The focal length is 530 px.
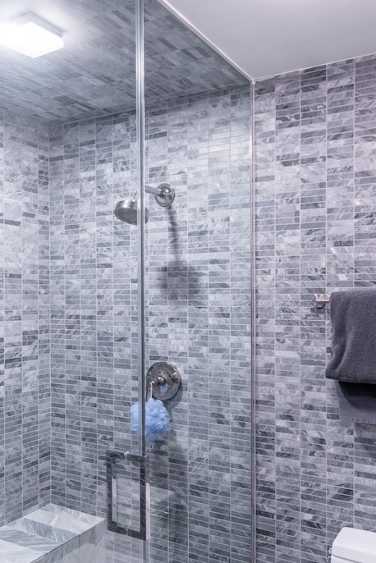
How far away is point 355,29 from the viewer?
1900 millimetres

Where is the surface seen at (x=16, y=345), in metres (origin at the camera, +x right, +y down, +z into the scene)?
(-0.41, 0.15, 1.26)

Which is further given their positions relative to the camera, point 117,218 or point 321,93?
point 321,93

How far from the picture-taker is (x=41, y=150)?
52.4 inches

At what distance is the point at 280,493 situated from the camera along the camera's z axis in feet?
7.31

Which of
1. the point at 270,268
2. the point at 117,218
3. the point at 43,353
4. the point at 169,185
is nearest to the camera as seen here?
the point at 43,353

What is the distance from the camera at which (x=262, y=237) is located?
2.31 m

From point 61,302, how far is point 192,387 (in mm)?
854

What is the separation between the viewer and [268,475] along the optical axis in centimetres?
226

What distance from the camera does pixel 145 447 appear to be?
5.49 ft

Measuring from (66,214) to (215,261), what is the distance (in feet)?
2.87

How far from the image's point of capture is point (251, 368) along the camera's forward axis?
2.30 meters

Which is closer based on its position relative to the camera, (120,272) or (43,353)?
(43,353)

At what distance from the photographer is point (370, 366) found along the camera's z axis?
6.40 feet

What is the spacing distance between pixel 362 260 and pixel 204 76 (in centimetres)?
95

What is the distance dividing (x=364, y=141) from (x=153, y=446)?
56.0 inches

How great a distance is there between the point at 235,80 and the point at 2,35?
1230 millimetres

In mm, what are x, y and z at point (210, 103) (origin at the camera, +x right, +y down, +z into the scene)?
(91, -709, 2137)

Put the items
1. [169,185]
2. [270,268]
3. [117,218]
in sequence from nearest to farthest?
[117,218]
[169,185]
[270,268]

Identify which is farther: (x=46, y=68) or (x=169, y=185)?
(x=169, y=185)

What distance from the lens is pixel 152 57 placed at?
1.79 meters

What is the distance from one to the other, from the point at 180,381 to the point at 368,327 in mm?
743

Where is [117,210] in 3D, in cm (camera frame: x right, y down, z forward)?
(-21, -21, 157)
